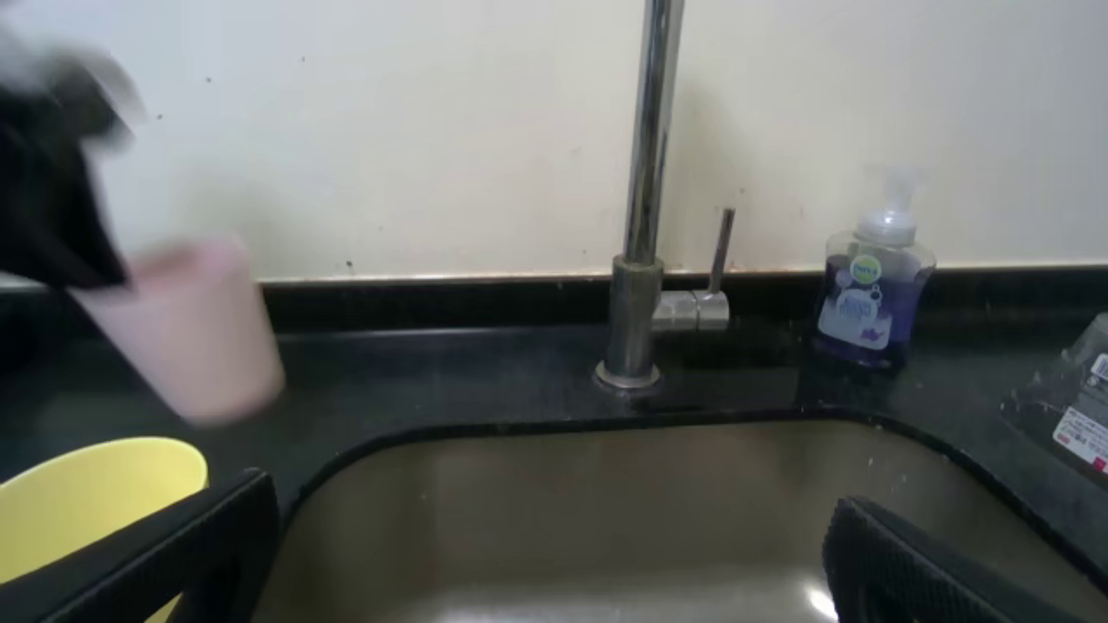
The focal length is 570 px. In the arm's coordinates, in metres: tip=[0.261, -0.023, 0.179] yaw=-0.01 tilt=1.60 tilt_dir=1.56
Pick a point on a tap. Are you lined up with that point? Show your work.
Tap: pixel (644, 206)
Where the gripper would land if it went straight down: below the image
Offset right in the image: about 0.058 m
Offset up in the image: about 0.305 m
Image right, in the arm's axes = (cos(yaw), sin(yaw)) = (cos(-0.01), sin(-0.01)) = (1.000, -0.010)
Image up, in the arm's axes = (-sin(yaw), cos(yaw)) = (0.010, 1.000)
Move = offset right * image right + offset up * image up = 0.058 * (1.000, -0.010) + 0.305 * (0.010, 1.000) = (0.061, 0.304) m
Goal = tip + move = (0.261, -0.023) + (0.061, 0.304) = (0.322, 0.281) m
Length of the move = sqrt(0.061^2 + 0.304^2) = 0.310 m
Lined up (within 0.02 m)? 0.310 >= 0.02, so no
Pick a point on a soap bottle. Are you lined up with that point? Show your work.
Soap bottle: pixel (878, 284)
Where the gripper would land if it went straight down: below the image
Offset right in the image: about 0.255 m
Offset up in the image: about 0.345 m
Image right, in the arm's axes = (cos(yaw), sin(yaw)) = (cos(-0.01), sin(-0.01)) = (1.000, -0.010)
Image up, in the arm's axes = (-sin(yaw), cos(yaw)) = (0.010, 1.000)
Move = offset right * image right + offset up * image up = 0.255 * (1.000, -0.010) + 0.345 * (0.010, 1.000) = (0.258, 0.342) m
Goal = tip + move = (0.261, -0.023) + (0.258, 0.342) = (0.519, 0.319) m
Length of the move = sqrt(0.258^2 + 0.342^2) = 0.428 m
Lined up (within 0.02 m)? 0.428 >= 0.02, so no
